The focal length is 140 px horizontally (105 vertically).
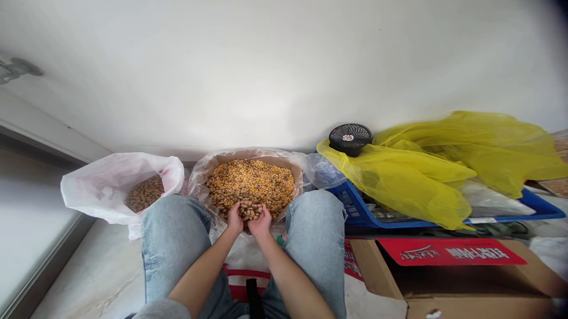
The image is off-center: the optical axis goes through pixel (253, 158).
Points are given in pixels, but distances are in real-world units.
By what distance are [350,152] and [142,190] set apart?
3.479 feet

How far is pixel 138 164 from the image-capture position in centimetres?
64.0

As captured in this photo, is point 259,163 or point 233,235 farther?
point 259,163

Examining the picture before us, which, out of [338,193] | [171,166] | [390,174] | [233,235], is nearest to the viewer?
[233,235]

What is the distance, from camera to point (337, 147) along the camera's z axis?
612 millimetres

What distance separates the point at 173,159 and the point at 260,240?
0.549m

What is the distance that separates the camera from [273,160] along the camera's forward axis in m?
0.748

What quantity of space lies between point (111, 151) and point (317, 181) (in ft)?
3.267

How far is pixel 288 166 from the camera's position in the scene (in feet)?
2.448

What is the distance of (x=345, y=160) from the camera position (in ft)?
1.612

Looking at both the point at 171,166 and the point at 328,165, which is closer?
the point at 328,165

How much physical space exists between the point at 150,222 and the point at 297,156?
0.559m

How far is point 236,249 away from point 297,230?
480mm

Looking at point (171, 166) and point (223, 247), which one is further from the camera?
point (171, 166)

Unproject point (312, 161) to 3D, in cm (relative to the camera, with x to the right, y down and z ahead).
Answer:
(25.3, 1.8, 59.6)

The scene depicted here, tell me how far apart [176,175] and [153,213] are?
29.2 centimetres

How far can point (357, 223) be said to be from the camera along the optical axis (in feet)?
1.566

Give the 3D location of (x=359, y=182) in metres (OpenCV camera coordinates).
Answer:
(0.359, 0.107, 0.474)

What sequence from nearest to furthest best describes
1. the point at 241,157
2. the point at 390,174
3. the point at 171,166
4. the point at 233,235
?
the point at 233,235
the point at 390,174
the point at 171,166
the point at 241,157

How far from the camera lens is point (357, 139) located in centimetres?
55.6

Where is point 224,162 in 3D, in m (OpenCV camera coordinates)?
(-0.157, 0.029, 0.764)

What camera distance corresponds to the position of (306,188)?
585 mm

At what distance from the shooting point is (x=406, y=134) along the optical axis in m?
0.576
